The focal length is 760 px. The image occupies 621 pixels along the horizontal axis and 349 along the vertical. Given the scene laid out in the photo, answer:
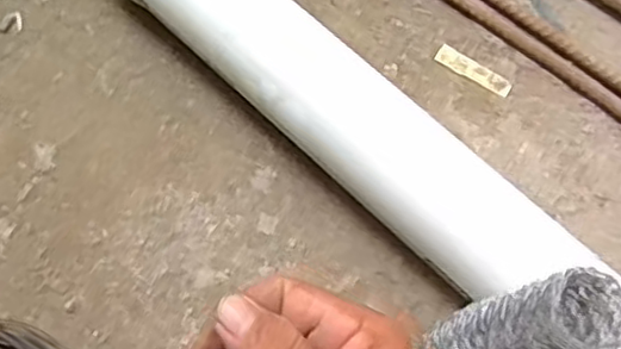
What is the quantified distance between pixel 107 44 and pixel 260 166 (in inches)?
6.42

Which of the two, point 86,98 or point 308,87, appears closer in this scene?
point 308,87

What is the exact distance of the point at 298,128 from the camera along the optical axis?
0.518 metres

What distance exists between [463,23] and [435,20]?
0.85 inches

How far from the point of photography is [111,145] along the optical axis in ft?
1.896

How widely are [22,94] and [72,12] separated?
0.080m

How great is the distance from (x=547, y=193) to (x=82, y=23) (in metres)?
0.387

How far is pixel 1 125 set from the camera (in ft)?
1.924

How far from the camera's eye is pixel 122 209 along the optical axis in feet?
1.844

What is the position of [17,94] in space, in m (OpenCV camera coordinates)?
(-0.232, -0.063, 0.596)

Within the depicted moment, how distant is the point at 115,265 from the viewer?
55.0cm

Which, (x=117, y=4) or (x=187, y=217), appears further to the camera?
(x=117, y=4)

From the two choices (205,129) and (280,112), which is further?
(205,129)

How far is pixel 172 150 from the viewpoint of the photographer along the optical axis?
57.6 centimetres

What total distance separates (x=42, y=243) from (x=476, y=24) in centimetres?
37.2

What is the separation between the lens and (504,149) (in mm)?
569

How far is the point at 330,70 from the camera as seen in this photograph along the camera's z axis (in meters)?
0.542

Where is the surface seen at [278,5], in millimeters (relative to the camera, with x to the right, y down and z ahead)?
(-24, -125, 560)

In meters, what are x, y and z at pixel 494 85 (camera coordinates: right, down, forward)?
(0.141, -0.069, 0.587)

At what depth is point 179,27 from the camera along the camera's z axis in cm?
54.3

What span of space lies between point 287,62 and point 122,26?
16.2cm
